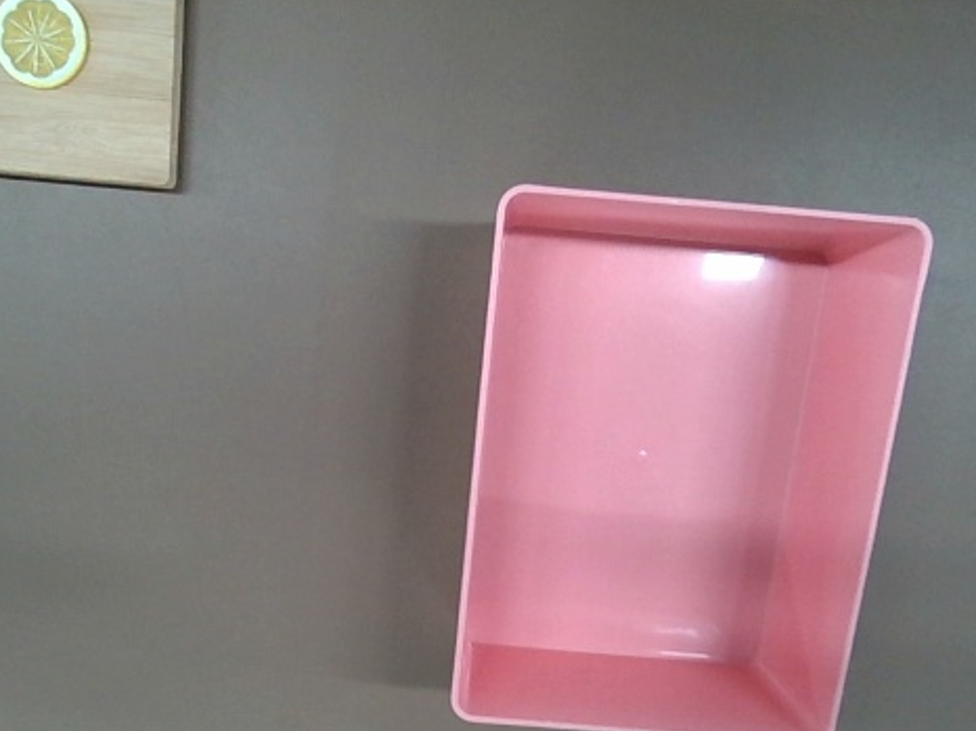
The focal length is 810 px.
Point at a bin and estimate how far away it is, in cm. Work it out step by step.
Location: (855, 495)
Opposite edges: (476, 450), (882, 487)
Size in pixels = sqrt((882 - 476)^2 + (487 - 450)^2) = 408 px
Physical size: about 25.6 cm
Distance from the camera = focal length * physical size / size in pixels = 810 * 25.6 / 408 = 50.8 cm
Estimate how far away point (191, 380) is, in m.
0.570
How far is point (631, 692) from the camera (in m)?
0.549
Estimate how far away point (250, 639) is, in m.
0.608
